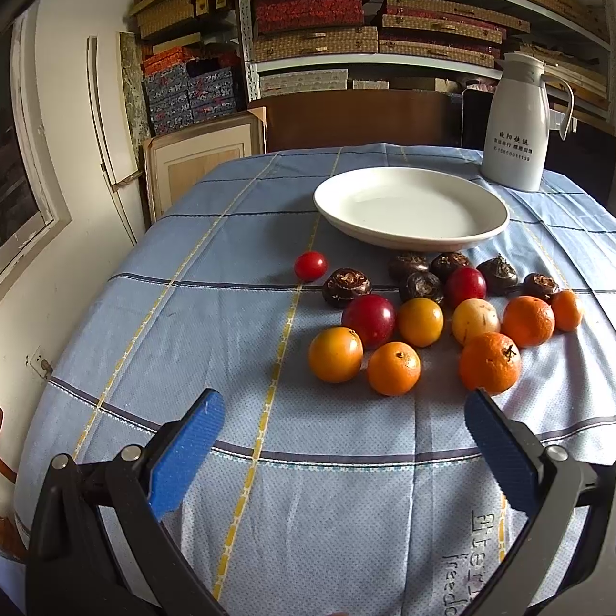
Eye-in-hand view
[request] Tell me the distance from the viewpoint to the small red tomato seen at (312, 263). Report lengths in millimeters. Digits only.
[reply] 279
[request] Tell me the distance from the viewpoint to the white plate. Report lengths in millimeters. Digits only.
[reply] 384
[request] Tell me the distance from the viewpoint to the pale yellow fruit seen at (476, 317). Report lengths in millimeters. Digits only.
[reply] 209
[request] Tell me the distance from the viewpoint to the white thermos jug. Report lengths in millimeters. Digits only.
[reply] 408
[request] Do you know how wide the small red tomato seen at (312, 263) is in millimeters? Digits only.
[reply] 33
